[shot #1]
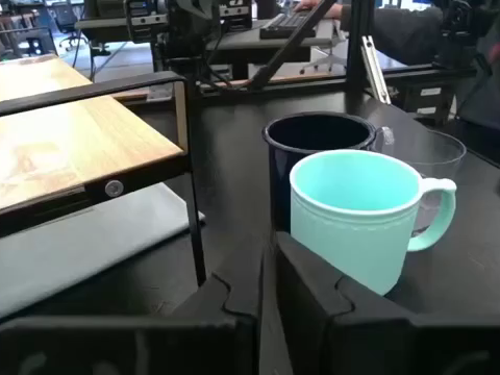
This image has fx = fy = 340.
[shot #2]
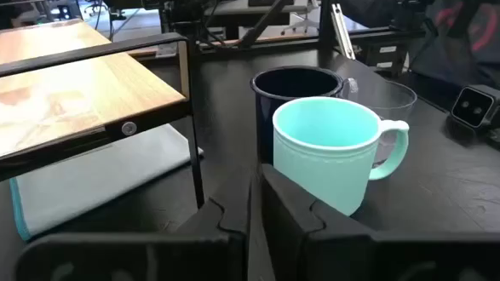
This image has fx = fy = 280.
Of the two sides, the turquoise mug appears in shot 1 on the right.
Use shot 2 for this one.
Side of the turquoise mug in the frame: right.
